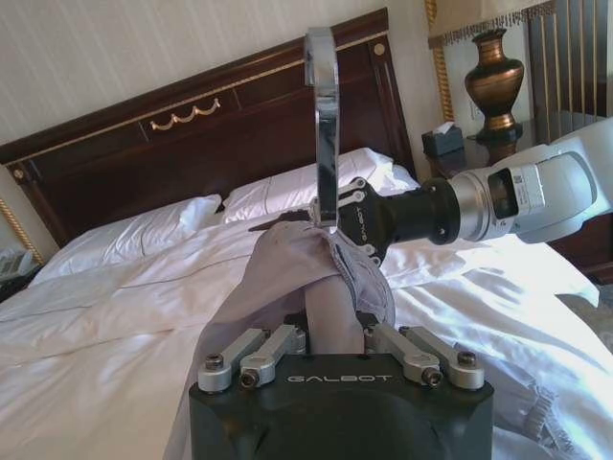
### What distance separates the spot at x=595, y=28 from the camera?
About 156.9 cm

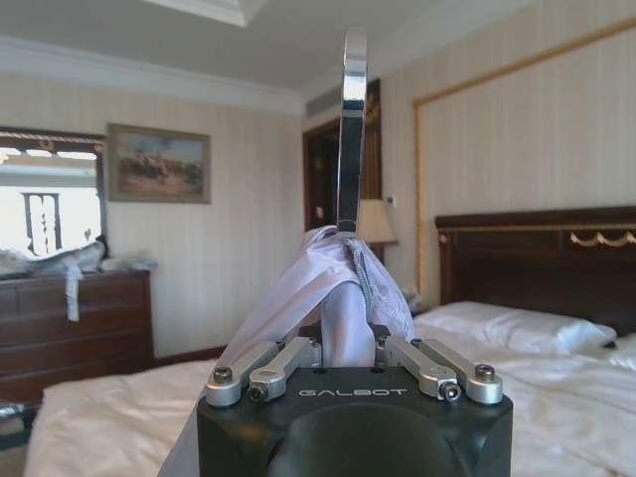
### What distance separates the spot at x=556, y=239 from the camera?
About 191.6 cm

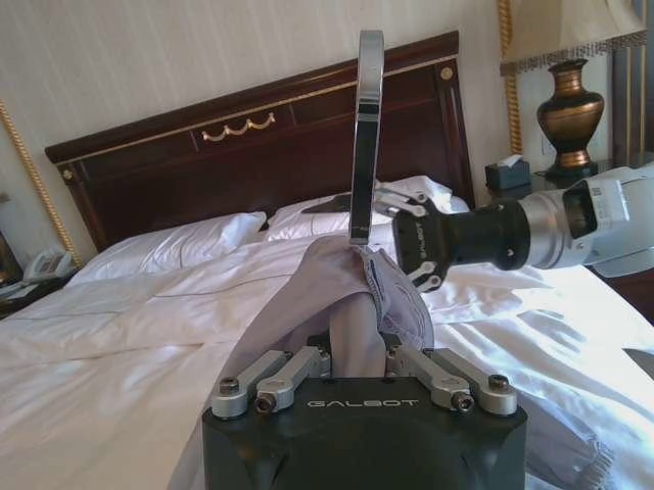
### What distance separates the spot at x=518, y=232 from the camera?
About 35.9 cm

